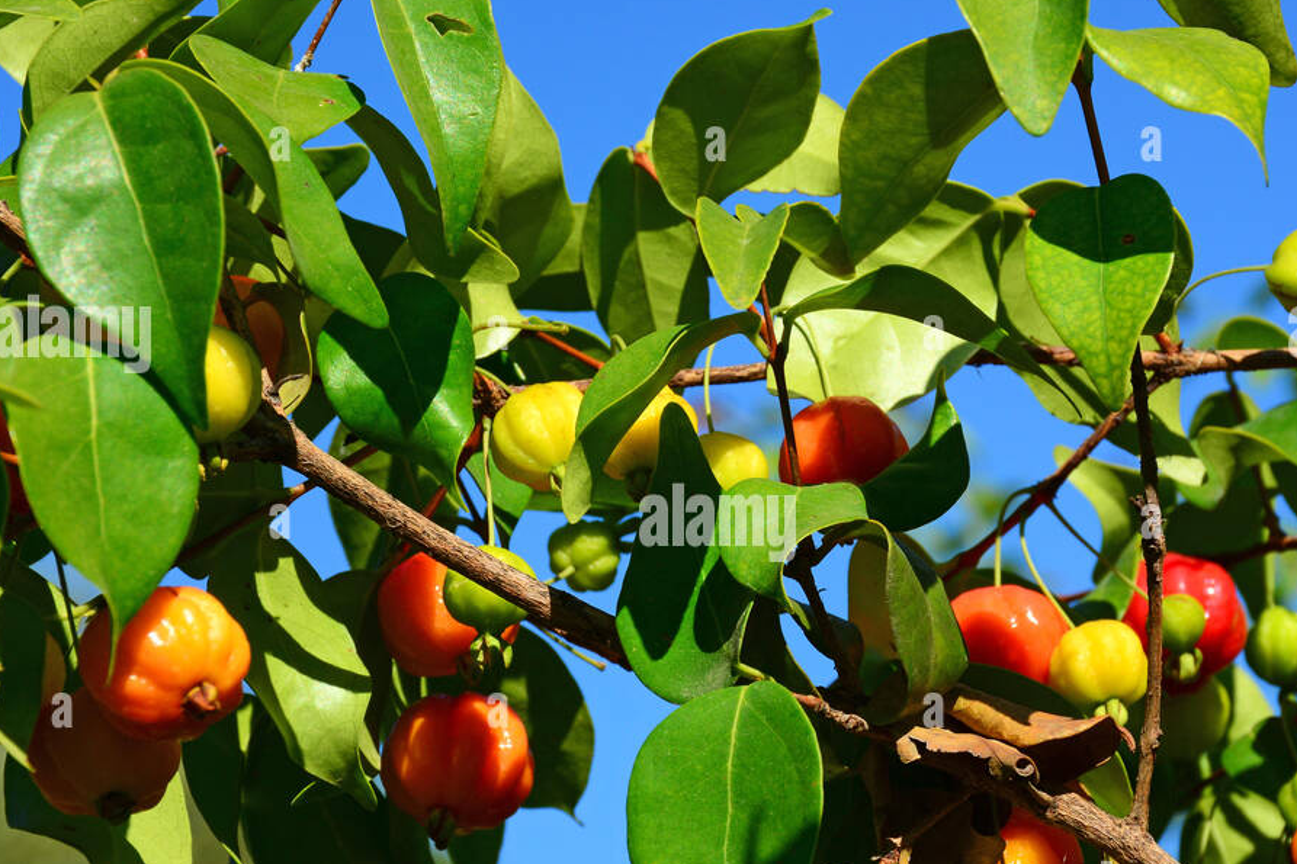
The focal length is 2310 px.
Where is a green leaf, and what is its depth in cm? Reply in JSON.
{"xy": [728, 834], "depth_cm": 33.1}
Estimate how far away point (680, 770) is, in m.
0.34
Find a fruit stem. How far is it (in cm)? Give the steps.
Position in the image: (488, 475)
Edges: (485, 416), (491, 545)
Apparent size = √((491 − 485)² + (545 − 416)²) = 129 px
True size ≈ 2.1 cm
Depth = focal length × true size / apparent size = 2310 × 2.1 / 129 = 37.6 cm
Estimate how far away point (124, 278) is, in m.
0.31
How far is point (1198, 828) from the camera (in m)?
0.48
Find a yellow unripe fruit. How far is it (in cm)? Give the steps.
Position in the image: (228, 385)
Edges: (224, 439), (233, 334)
Apparent size = √((233 − 224)² + (439 − 334)²) = 105 px
True size ≈ 1.6 cm
Depth = focal length × true size / apparent size = 2310 × 1.6 / 105 = 35.2 cm
